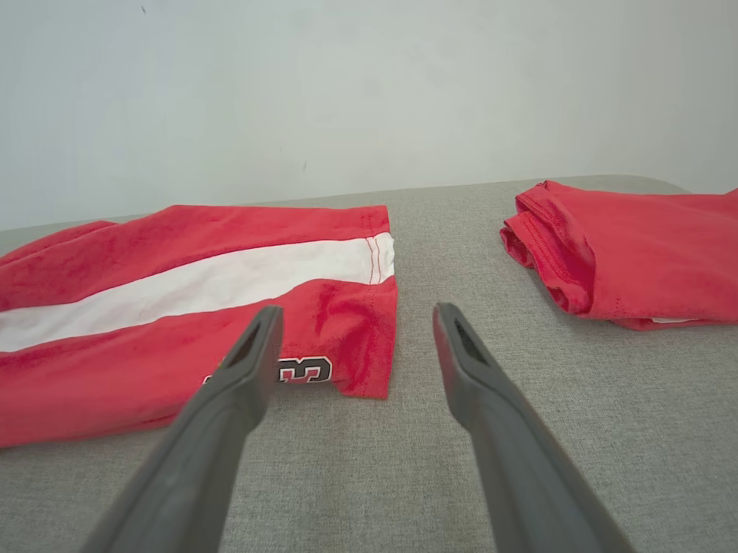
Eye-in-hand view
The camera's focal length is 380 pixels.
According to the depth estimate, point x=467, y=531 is 14.9 centimetres from the camera.
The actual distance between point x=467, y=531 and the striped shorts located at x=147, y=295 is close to 22.3 centimetres.
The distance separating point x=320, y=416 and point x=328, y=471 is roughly 3.0 centimetres.
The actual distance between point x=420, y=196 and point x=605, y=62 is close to 38.5 centimetres.
